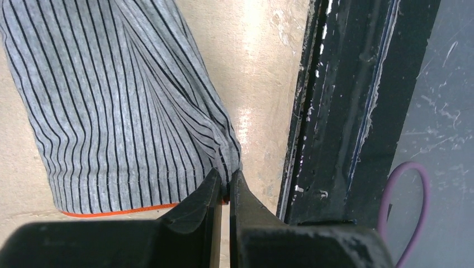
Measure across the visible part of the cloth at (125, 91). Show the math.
Real size ~ 12.4 cm
Edges: (30, 123), (204, 66)
Size in the image = sqrt((204 - 30)**2 + (123 - 66)**2) = 183 px
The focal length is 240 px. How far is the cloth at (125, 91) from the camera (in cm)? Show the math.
Distance = focal length * real size / size in the image = 240 * 12.4 / 183 = 16.3 cm
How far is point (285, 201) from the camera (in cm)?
24.3
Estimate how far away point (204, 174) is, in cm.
18.7
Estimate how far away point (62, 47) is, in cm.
15.4
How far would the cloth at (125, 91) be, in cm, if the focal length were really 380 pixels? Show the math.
Distance = focal length * real size / size in the image = 380 * 12.4 / 183 = 25.7 cm
